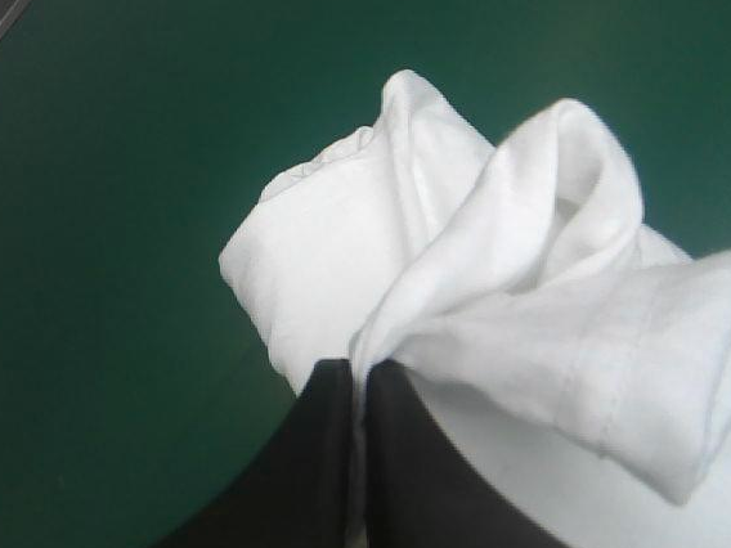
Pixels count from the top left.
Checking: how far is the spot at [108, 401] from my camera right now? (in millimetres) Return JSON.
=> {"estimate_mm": 370}
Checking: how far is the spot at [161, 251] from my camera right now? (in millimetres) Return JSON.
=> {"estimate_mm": 388}
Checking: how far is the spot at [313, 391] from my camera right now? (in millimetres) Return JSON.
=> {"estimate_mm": 104}
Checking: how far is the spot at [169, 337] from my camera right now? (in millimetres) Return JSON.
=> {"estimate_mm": 366}
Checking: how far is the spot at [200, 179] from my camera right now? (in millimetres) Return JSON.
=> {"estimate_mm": 393}
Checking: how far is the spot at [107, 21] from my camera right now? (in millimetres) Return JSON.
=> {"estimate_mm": 488}
